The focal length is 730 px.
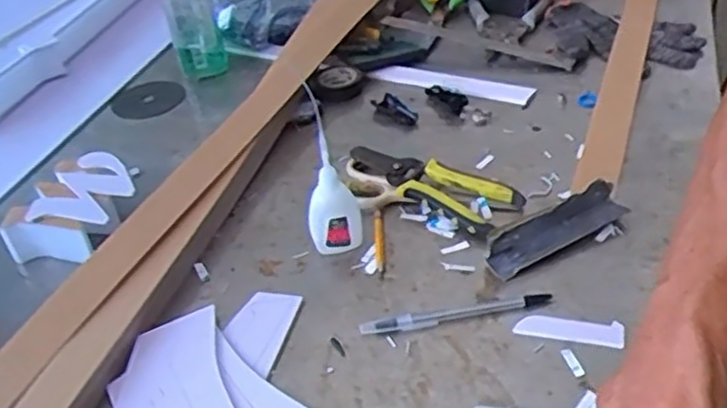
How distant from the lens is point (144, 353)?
0.553 metres

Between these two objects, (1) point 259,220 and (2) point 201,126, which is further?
(2) point 201,126

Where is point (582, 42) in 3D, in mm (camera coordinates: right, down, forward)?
(269, -199, 894)

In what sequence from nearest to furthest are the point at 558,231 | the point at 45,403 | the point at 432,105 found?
the point at 45,403 → the point at 558,231 → the point at 432,105

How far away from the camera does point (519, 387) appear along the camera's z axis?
0.503 metres

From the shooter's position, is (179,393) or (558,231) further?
(558,231)

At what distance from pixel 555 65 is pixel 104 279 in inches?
22.36

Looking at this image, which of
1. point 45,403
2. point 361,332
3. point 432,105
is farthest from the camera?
point 432,105

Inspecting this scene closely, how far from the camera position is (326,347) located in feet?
1.807

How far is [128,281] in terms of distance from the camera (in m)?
0.585

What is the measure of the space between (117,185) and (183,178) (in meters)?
0.062

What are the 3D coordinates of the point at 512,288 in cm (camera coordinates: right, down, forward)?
(11.9, 6.8, 57.7)

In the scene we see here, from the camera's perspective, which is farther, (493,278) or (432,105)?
(432,105)

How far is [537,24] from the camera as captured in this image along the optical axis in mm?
954

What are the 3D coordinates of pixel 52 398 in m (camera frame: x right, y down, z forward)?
(-0.216, 0.135, 0.504)

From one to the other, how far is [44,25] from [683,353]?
0.926m

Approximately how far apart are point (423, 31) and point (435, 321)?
504mm

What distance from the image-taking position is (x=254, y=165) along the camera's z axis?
28.83 inches

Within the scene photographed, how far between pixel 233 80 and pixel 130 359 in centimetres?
45.4

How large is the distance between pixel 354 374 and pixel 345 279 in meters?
0.101

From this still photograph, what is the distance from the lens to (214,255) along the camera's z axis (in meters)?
0.654

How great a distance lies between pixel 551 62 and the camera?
2.869ft

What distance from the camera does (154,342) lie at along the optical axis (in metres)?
0.561
